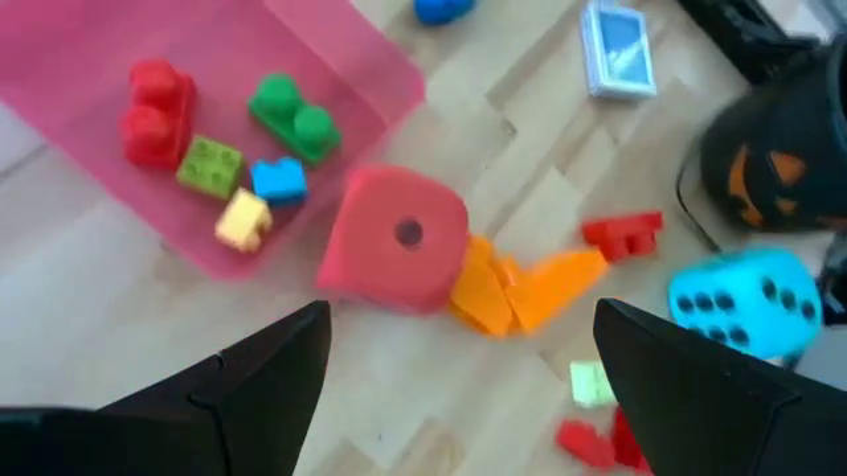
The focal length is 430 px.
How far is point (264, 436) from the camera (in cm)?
7.3
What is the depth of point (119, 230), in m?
0.277
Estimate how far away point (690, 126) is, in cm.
45.5
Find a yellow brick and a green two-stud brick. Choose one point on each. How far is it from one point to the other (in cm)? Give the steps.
Yellow brick: pixel (245, 220), depth ~ 27.0 cm
Green two-stud brick: pixel (209, 171), depth ~ 27.9 cm
Offset across the image ~ 4.3 cm
Depth offset = 27.9 - 27.0 = 0.9 cm
Distance = sqrt(offset across the image**2 + depth offset**2) = sqrt(4.3**2 + 0.9**2) = 4.4 cm
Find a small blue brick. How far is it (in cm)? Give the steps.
Position in the image: (281, 176)
Edge pixels: (253, 181), (305, 181)
Size in pixels = 305 - 253 = 52 px
Real size ~ 3.3 cm
Distance = focal length * real size / size in pixels = 430 * 3.3 / 52 = 27.3 cm
